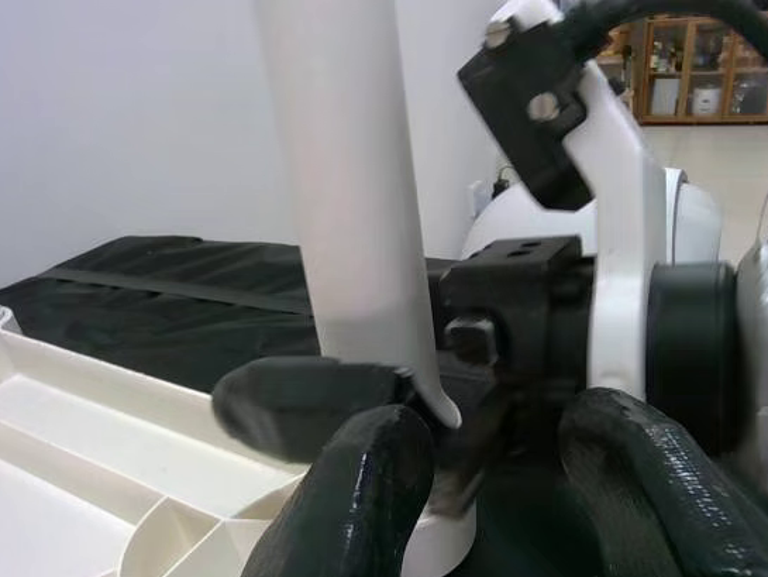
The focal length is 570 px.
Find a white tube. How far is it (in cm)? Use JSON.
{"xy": [331, 50], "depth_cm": 13.1}
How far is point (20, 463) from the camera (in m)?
0.278
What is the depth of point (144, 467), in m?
0.268
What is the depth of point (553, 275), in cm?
13.6
